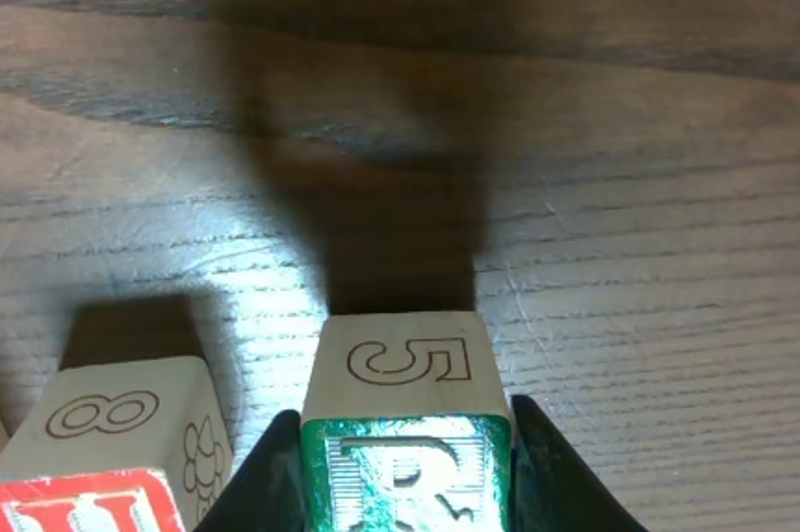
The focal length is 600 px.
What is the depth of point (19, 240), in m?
0.108
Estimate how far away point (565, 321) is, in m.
0.121
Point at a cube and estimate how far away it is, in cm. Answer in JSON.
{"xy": [103, 484], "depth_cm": 9.4}
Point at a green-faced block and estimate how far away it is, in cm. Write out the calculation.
Position in the image: (407, 429)
Opposite edges: (303, 443), (511, 443)
Apparent span = 511 - 303 = 208 px
Real span: about 2.9 cm
Distance = focal length * real span / apparent span = 600 * 2.9 / 208 = 8.4 cm
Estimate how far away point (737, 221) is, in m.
0.114
